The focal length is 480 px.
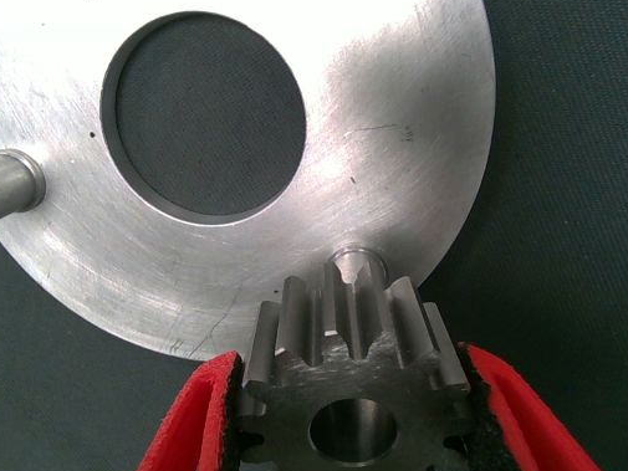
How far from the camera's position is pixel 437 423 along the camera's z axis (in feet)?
0.259

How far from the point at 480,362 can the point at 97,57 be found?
101mm

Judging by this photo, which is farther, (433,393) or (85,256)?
(85,256)

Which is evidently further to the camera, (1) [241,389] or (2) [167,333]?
(2) [167,333]

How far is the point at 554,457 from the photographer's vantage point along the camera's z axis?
0.219ft

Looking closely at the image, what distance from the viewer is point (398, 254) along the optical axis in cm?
11.7

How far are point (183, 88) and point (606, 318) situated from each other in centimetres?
12.5

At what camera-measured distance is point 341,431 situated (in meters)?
0.086

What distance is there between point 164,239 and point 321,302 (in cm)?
5.3

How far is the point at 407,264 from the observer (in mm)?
118

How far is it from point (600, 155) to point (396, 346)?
76 mm

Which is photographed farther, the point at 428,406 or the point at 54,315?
the point at 54,315

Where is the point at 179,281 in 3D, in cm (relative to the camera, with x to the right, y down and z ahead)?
(-3.5, 1.2, 12.4)

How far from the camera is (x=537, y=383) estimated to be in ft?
0.451

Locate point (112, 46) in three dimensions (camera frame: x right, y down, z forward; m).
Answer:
(-0.044, -0.041, 0.105)

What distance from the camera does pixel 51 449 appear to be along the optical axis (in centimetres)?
15.8

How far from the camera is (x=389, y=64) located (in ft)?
0.337
